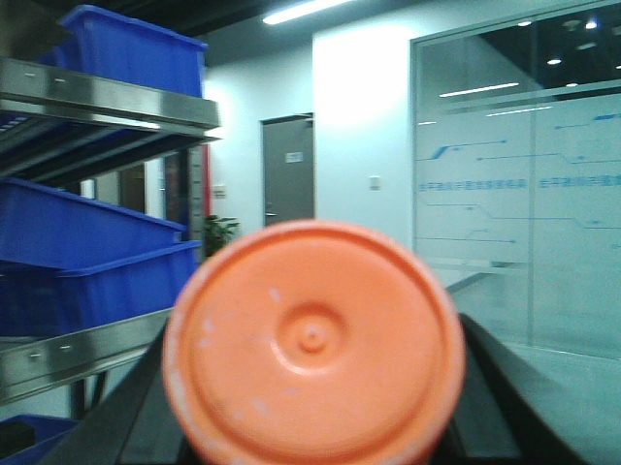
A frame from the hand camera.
<question>Range to the orange capacitor seen at (312, 341) (centimetres)? Answer in JSON.</question>
<answer>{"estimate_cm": 7.9}</answer>
<question>closer one? the spot at pixel (106, 225) / the spot at pixel (572, 434)
Answer in JSON.</question>
<answer>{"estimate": "spot at pixel (572, 434)"}</answer>
<question>what depth is the spot at pixel (473, 439) at
(in centimetres) Answer in JSON.</question>
<answer>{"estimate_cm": 7.7}</answer>
<question>What is the distance between the camera and the spot at pixel (24, 311) (centimetres)? Answer in JSON.</question>
<answer>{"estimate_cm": 121.4}</answer>
<question>How far do you reckon the spot at pixel (102, 267) is from the spot at pixel (572, 434) (centimetres)? Answer in JSON.</question>
<answer>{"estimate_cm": 115.3}</answer>
<question>Give me the depth of the spot at pixel (102, 267). (in centimetres) Answer in JSON.</question>
<answer>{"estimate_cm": 109.8}</answer>
<question>More than 4 centimetres between the camera and the spot at pixel (405, 388)? Answer in JSON.</question>
<answer>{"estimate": true}</answer>
